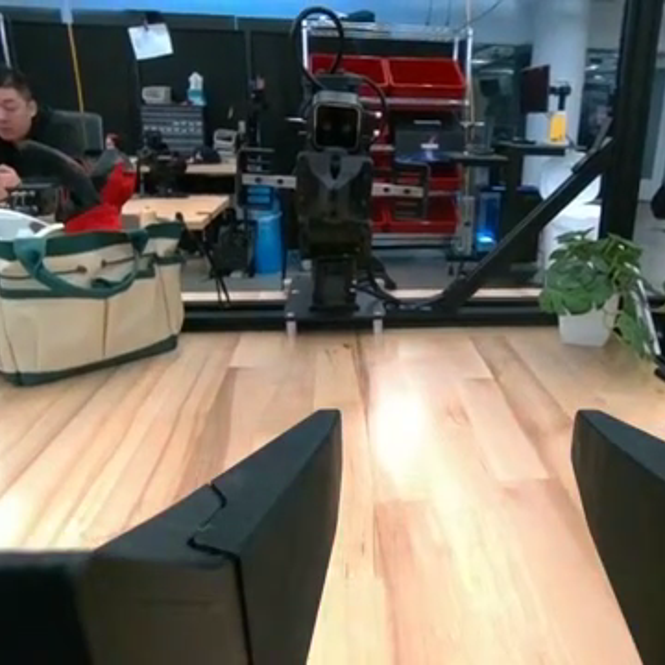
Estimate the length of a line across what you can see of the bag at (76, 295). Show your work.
Real size ≈ 13.5 cm
Edge pixels: (70, 236), (85, 370)
Size in the image = √((85 − 70)² + (370 − 236)²) = 135 px
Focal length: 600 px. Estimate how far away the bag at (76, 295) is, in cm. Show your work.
Depth = focal length × real size ÷ size in the image = 600 × 13.5 ÷ 135 = 60.0 cm
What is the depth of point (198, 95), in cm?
457.9
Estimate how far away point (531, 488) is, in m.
0.44
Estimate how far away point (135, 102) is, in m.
4.55
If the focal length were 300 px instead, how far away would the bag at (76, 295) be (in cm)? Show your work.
Depth = focal length × real size ÷ size in the image = 300 × 13.5 ÷ 135 = 30.0 cm
